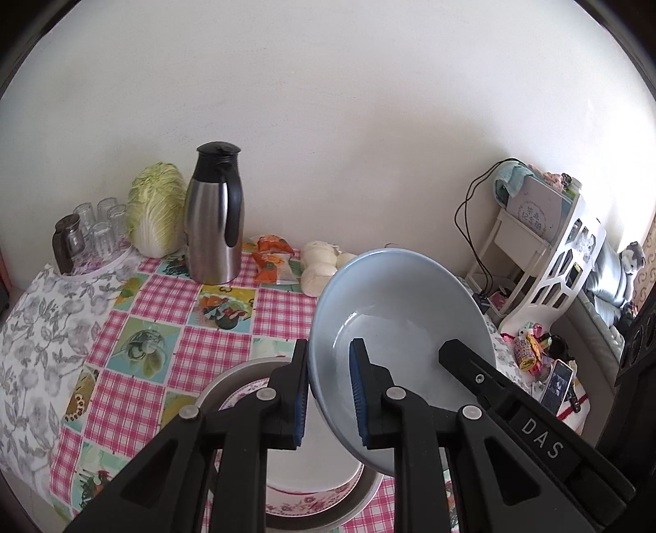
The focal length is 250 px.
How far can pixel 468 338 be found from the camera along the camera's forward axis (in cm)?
13.8

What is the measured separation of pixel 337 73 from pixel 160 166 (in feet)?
1.42

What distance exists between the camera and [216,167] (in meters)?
0.36

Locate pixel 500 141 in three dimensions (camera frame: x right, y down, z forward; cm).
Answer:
(52.6, -42.6, 54.0)

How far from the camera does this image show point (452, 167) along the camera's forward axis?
0.60 metres

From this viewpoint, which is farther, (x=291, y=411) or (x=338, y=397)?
(x=338, y=397)

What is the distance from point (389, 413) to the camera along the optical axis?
7.2 centimetres

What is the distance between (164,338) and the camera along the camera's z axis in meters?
0.35

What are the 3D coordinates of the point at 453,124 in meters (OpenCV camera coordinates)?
(0.340, -0.424, 0.515)

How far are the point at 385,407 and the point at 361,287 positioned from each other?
7.7 cm

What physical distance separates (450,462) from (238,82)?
659 millimetres

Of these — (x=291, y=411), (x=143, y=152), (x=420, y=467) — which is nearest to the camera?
(x=420, y=467)

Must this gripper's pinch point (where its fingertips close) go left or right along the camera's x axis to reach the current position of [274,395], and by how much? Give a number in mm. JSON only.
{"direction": "left", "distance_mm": 18}

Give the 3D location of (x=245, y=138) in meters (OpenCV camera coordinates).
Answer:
(-0.191, -0.336, 0.498)

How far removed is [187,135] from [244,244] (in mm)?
327

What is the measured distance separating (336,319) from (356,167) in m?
0.55

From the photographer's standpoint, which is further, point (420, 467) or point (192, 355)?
point (192, 355)

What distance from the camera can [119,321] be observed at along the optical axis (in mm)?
341

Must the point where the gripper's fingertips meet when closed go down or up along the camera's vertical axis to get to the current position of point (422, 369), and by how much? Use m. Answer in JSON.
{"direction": "down", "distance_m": 0.020}

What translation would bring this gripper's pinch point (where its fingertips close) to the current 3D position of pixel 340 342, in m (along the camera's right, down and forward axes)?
(0.007, -0.002, 0.004)

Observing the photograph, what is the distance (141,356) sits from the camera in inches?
12.27

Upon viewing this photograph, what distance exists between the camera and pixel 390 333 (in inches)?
5.92

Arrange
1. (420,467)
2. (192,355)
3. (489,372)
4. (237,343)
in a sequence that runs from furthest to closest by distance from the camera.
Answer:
(237,343) > (192,355) > (489,372) > (420,467)

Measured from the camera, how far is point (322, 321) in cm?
11.7

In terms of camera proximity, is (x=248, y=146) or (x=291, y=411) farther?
(x=248, y=146)

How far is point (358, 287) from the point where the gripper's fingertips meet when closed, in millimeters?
37

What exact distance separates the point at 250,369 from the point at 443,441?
28.1cm
